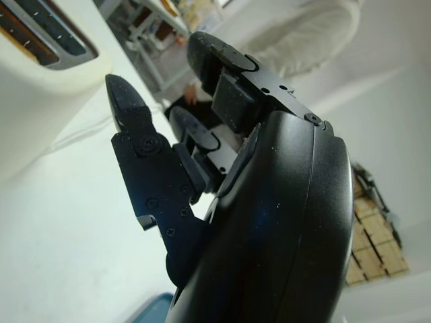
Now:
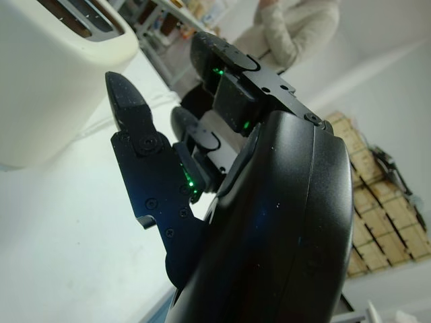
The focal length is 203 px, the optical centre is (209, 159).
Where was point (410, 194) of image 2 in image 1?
[387, 211]
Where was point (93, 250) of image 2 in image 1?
[52, 274]
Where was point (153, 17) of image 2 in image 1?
[148, 22]
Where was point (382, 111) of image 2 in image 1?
[364, 130]
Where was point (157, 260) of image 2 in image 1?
[122, 282]
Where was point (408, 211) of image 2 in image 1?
[385, 228]
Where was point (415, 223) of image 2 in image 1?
[391, 239]
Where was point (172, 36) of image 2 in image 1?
[167, 41]
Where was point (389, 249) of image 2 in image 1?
[366, 264]
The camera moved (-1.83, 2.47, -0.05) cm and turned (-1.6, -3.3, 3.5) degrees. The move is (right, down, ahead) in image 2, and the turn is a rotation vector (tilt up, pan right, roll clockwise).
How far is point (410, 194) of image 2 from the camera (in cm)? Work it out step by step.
In image 1: (387, 211)
Lens distortion: small
Without the rotation = (387, 211) rotated by (1.6, 3.3, -3.5) degrees = (410, 196)
Disparity in y = 196 − 194 = 2 px, too small to triangulate
Depth ≈ 275.4 cm
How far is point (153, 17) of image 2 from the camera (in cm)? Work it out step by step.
In image 1: (148, 22)
Lens distortion: small
Without the rotation = (148, 22) rotated by (1.6, 3.3, -3.5) degrees = (151, 20)
Disparity in y = 20 − 17 = 3 px, too small to triangulate
Depth ≈ 243.9 cm
